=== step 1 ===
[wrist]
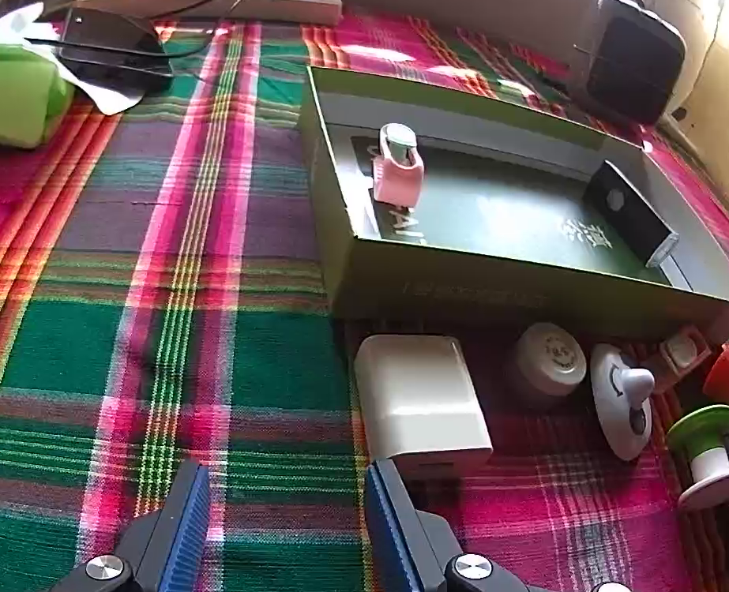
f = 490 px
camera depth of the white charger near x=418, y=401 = 13.2 cm
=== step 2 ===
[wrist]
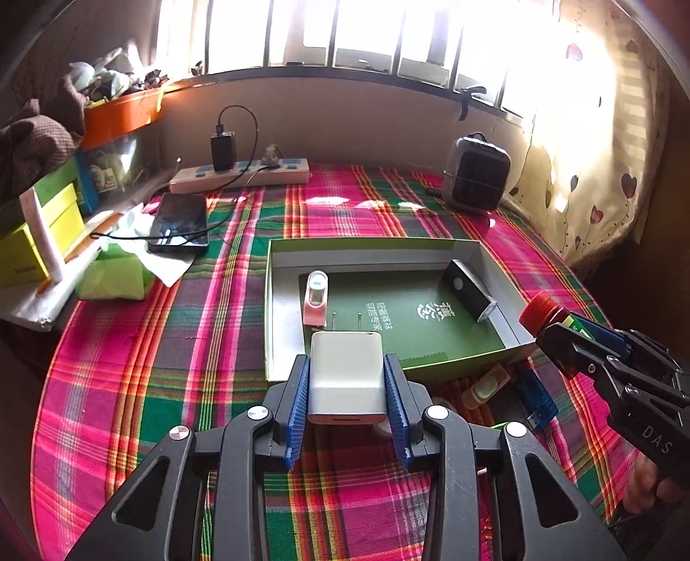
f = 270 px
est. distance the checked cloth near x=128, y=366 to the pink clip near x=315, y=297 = 17.8 cm
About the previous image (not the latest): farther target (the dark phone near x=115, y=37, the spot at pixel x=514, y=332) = the dark phone near x=115, y=37
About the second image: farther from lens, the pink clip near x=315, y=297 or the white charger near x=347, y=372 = the pink clip
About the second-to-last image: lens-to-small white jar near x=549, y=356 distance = 15.7 cm
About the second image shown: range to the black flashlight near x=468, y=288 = 24.5 cm
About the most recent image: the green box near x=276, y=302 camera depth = 23.2 cm
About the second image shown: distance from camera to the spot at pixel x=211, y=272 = 25.3 cm
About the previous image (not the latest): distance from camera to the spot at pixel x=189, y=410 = 13.1 cm
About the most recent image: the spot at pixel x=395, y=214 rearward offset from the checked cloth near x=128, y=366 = 21.5 cm
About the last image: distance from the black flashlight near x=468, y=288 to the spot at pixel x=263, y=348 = 19.9 cm
